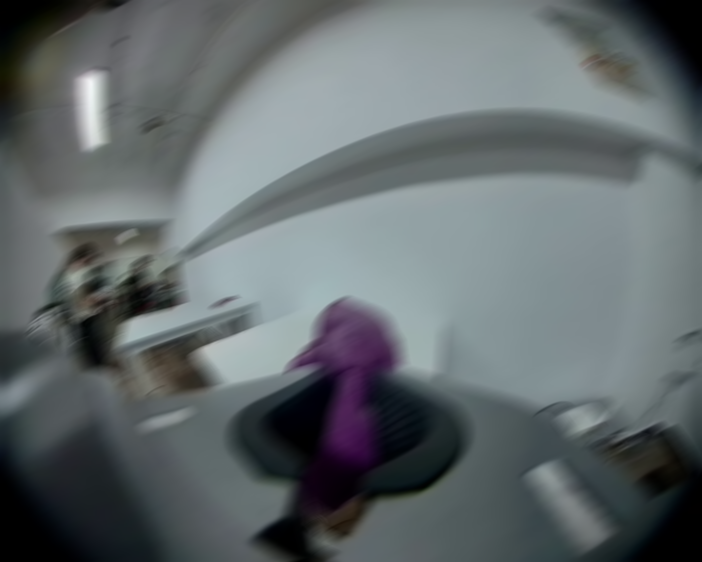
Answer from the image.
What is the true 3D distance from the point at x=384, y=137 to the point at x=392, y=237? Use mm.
373
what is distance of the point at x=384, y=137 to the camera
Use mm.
498
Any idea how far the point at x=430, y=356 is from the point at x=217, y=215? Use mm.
1656
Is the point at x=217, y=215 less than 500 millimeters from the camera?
No.
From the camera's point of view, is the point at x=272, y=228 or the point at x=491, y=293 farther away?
point at x=272, y=228
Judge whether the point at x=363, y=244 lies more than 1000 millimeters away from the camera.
No.
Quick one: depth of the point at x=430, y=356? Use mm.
428
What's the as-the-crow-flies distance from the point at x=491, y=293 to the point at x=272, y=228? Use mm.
1193
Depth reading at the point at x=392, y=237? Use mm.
666
